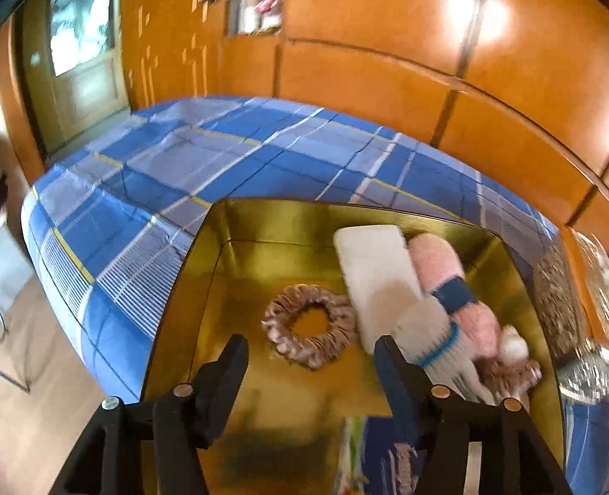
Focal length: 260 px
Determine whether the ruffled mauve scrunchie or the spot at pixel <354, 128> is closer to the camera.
The ruffled mauve scrunchie

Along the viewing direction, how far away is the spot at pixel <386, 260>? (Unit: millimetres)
195 millimeters

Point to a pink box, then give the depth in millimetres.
I can't spot any pink box.

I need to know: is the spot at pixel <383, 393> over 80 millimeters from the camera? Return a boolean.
True

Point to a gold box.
<211, 271>

